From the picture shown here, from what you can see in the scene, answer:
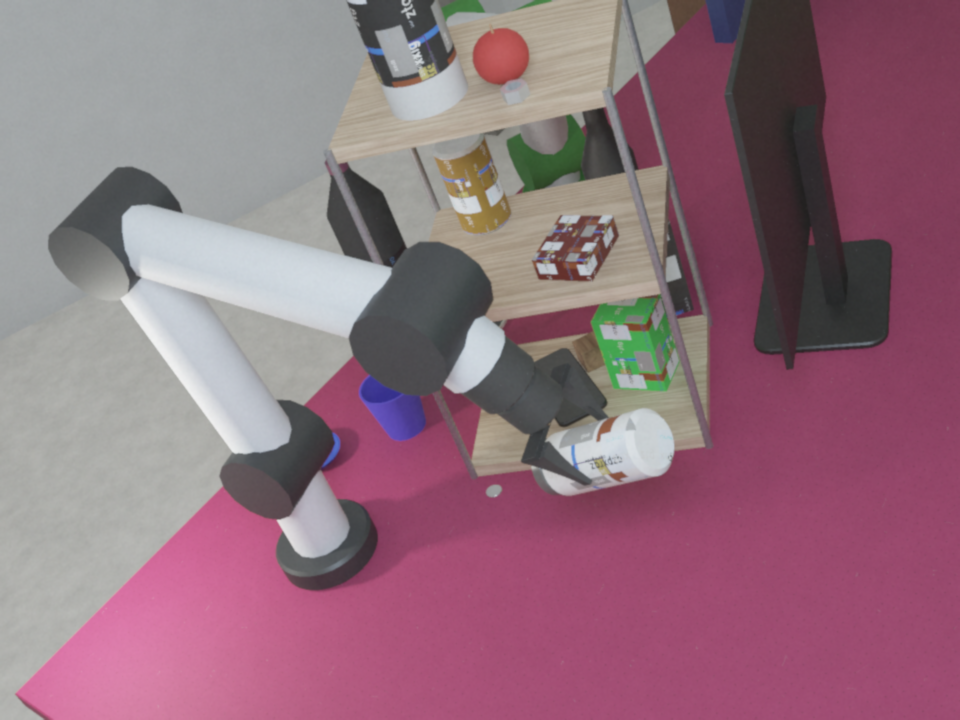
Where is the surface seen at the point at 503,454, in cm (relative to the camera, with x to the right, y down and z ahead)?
(3.0, 12.2, 167.6)

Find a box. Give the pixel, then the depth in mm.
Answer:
(575, 248), 1484 mm

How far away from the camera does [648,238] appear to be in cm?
140.0

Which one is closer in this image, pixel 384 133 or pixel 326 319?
pixel 326 319

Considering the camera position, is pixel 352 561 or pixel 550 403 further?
pixel 352 561

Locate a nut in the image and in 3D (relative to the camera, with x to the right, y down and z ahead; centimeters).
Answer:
(515, 91), at (3.6, -27.3, 132.3)

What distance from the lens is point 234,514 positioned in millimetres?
1784

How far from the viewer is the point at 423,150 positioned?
4169 mm

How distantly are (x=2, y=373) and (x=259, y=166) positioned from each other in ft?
3.34

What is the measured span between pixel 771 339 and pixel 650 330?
18.7 cm

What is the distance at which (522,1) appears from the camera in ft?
13.93

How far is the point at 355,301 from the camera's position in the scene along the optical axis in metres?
1.19

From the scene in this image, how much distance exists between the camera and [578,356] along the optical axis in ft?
5.76

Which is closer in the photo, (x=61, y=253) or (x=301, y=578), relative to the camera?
(x=61, y=253)

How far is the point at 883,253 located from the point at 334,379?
0.81 metres

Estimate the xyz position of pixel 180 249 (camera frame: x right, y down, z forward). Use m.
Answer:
(-0.298, -0.110, 1.291)

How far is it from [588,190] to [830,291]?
13.79 inches

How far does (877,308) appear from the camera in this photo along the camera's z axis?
5.495 ft

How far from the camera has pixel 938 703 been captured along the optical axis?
48.86 inches
